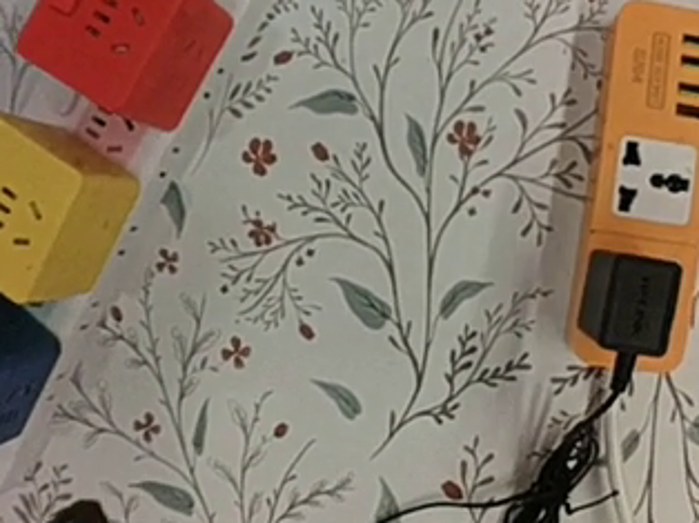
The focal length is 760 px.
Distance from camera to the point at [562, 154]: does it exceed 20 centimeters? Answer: yes
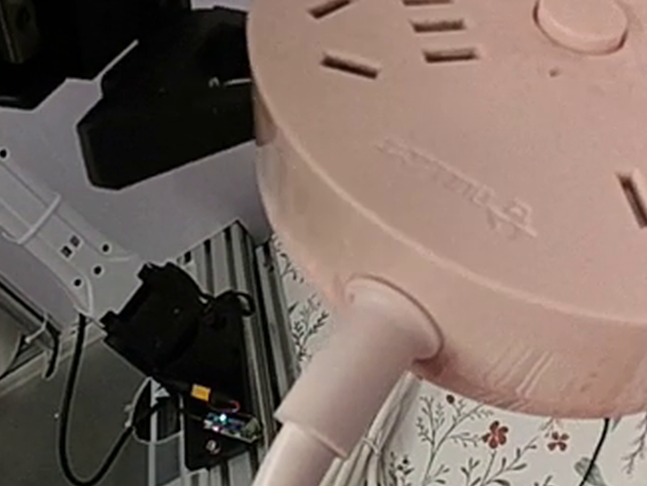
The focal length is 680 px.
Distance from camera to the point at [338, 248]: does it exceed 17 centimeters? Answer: no
